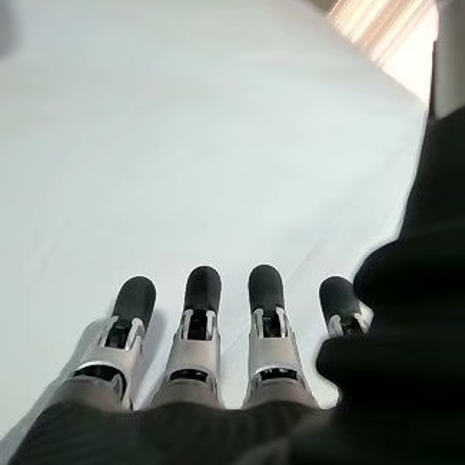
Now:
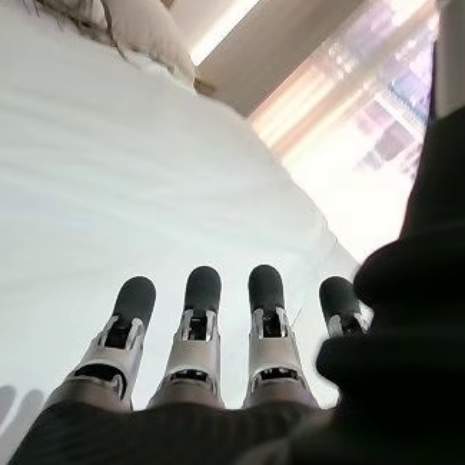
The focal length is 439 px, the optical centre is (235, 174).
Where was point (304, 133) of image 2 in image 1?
[384, 27]
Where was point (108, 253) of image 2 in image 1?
[223, 97]
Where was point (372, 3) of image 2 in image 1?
out of view
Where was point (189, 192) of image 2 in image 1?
[285, 58]
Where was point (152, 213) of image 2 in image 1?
[255, 71]
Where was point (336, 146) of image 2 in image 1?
[423, 34]
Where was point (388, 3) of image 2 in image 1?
out of view
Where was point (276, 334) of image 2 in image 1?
on the gripper
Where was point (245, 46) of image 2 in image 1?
out of view
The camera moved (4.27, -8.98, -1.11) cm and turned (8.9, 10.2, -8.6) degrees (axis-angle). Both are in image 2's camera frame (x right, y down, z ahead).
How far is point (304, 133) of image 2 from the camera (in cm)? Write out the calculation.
Match in image 1: (384, 27)
Lens distortion: small
With the camera's turn undone = (384, 27) rotated by (-8.9, -10.2, 8.6) degrees = (311, 120)
Disparity in y = 120 - 133 = -13 px
Pixels from centre = 120 - 174 = -54 px
Depth = (focal length × move down - pixels from centre × move ahead) / disparity = (439 × (-8.98) - (-54) × (-1.11)) / (-13) = (-3942.22 - 59.94) / (-13) = -4002.16 / (-13) = 307.9 cm
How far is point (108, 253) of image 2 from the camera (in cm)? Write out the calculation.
Match in image 1: (223, 97)
Lens distortion: small
With the camera's turn undone = (223, 97) rotated by (-8.9, -10.2, 8.6) degrees = (151, 158)
Disparity in y = 158 - 253 = -95 px
Pixels from centre = 158 - 174 = -16 px
Depth = (focal length × move down - pixels from centre × move ahead) / disparity = (439 × (-8.98) - (-16) × (-1.11)) / (-95) = (-3942.22 - 17.76) / (-95) = -3959.98 / (-95) = 41.7 cm
